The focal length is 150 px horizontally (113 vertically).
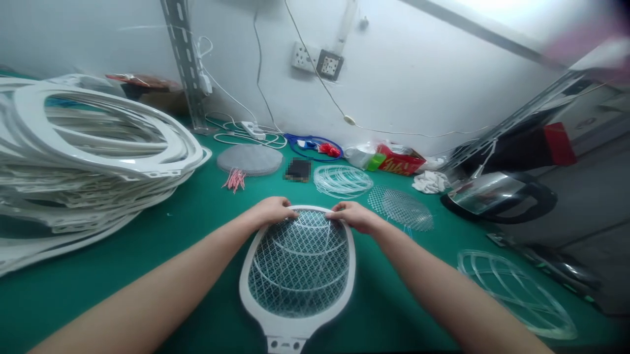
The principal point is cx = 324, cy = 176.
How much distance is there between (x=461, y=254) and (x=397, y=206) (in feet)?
0.68

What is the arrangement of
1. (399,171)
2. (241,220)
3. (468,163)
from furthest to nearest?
(468,163), (399,171), (241,220)

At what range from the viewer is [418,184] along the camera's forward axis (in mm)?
689

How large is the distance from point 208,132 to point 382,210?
0.71 meters

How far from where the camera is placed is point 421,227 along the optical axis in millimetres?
452

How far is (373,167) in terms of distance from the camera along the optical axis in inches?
26.67

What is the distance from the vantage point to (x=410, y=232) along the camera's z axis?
1.384ft

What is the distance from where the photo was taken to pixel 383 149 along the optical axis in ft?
2.48

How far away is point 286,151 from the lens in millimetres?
614

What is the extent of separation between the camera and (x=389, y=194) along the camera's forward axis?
562 millimetres

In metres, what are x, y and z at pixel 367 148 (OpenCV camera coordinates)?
(0.177, -0.154, 0.641)

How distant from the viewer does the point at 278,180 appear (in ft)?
1.49

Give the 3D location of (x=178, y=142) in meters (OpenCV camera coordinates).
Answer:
(-0.301, -0.092, 0.317)

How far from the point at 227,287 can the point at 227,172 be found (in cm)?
31.6

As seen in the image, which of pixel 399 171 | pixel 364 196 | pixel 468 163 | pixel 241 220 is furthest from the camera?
pixel 468 163

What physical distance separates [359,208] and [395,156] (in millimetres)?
491

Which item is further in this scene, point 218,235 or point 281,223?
point 281,223

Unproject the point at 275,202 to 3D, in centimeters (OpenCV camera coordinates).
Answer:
(-8.7, 6.1, 27.3)

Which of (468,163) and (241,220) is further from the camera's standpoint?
(468,163)

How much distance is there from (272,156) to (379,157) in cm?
43.1

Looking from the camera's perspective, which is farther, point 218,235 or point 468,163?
point 468,163

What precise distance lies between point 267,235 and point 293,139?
1.874 feet

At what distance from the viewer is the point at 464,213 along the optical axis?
56.8 centimetres
